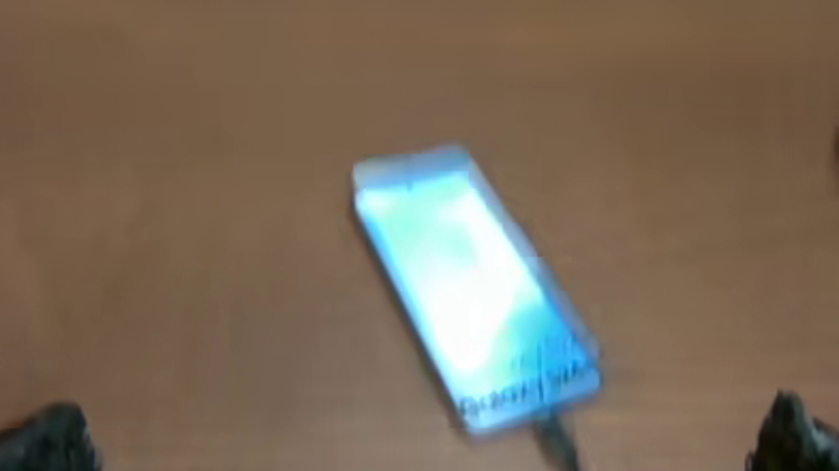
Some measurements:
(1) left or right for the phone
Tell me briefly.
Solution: The phone? right.
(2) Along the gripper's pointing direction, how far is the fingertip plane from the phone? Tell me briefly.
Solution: 0.202 metres from the fingertips.
